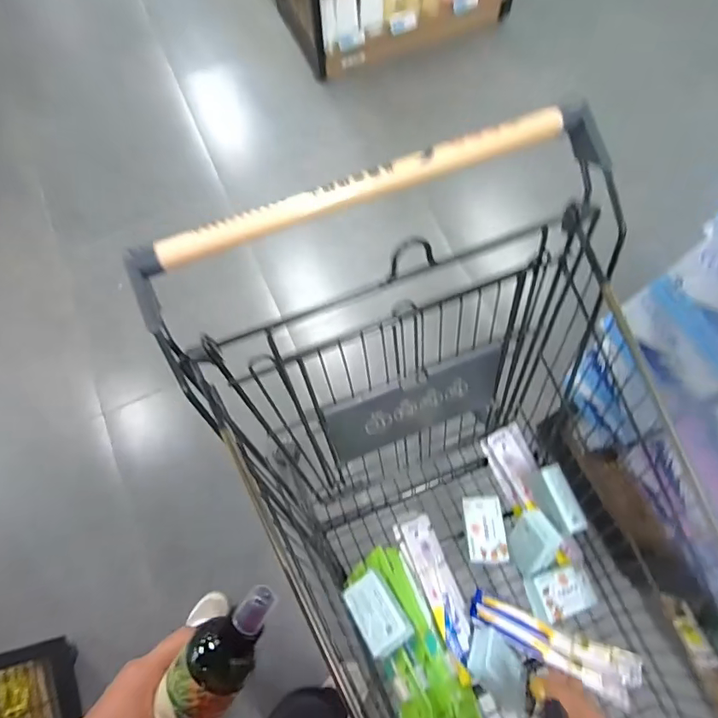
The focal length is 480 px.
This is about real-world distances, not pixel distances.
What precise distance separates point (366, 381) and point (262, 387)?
5.06 inches

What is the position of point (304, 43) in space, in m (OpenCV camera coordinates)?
(-0.188, -1.077, 1.675)

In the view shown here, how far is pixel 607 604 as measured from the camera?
715 mm

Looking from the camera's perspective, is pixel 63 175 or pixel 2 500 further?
pixel 63 175

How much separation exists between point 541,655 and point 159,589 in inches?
35.32

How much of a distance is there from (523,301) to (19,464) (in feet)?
4.55

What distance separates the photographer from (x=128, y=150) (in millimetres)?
1626

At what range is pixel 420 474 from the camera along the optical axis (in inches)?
34.07

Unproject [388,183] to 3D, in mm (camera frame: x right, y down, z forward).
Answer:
(30, -182, 507)

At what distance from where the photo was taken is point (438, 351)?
0.61 m

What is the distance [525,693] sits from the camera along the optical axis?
677 mm

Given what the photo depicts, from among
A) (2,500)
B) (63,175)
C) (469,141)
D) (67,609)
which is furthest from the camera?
(63,175)

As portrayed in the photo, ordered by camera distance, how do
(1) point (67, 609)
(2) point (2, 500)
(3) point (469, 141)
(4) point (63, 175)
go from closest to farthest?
1. (3) point (469, 141)
2. (1) point (67, 609)
3. (2) point (2, 500)
4. (4) point (63, 175)

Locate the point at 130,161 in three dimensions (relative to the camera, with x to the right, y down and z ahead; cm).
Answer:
(-75.8, -65.1, 160.0)

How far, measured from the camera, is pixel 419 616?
700mm

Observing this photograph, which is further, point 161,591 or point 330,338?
point 161,591

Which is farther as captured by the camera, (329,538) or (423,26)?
(423,26)

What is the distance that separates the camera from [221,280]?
1618 mm

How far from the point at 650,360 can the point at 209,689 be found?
643mm

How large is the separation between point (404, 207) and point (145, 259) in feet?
4.49

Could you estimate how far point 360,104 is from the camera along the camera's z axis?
178.6 cm

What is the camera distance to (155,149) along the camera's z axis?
1.62 m

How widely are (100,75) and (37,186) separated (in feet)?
1.77
